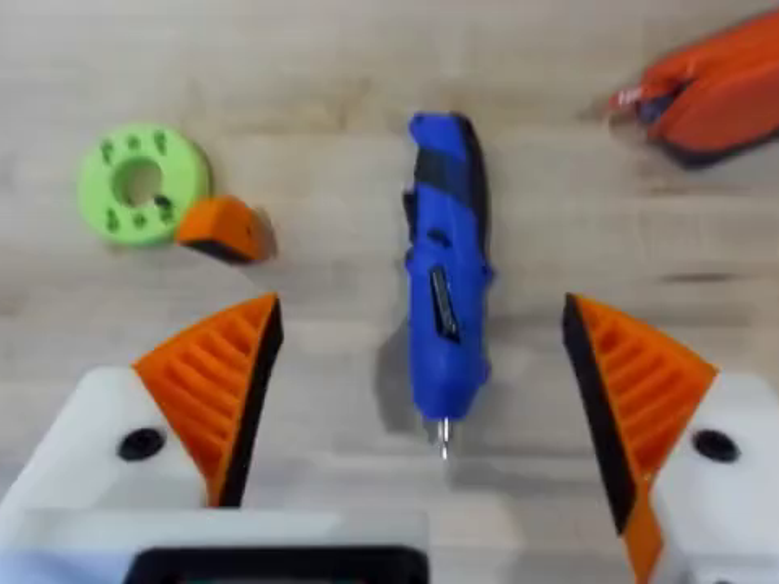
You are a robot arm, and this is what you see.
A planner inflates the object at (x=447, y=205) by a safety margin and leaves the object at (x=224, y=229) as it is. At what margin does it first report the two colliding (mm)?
Roughly 99 mm.
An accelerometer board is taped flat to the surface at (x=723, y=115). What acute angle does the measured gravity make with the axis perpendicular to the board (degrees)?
Roughly 74°.
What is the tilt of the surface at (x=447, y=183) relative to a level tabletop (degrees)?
Roughly 4°.
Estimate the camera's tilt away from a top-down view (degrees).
Roughly 10°.
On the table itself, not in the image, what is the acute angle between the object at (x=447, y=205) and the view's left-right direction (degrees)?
Roughly 88°.
